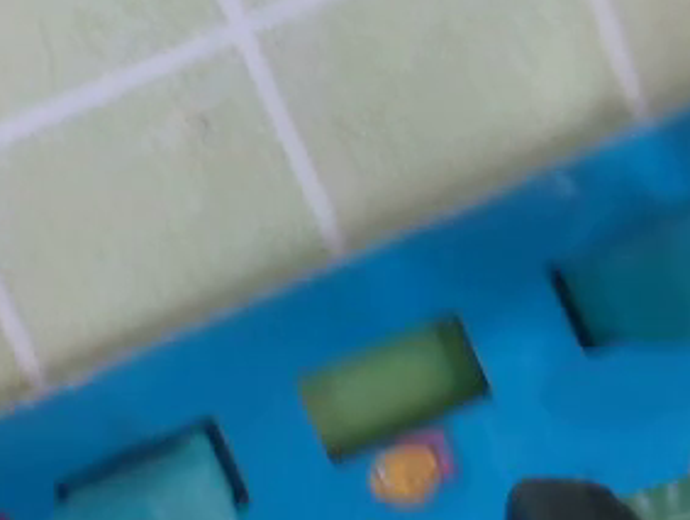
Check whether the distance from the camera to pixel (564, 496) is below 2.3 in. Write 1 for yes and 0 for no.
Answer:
0
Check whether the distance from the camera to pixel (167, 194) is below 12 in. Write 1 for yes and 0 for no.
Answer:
1
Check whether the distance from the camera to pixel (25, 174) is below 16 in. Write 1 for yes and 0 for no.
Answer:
1
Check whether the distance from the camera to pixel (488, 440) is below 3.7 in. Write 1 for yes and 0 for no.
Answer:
0
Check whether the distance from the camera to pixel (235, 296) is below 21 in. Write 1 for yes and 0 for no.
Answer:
1
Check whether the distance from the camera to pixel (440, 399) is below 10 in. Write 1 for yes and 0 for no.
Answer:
1
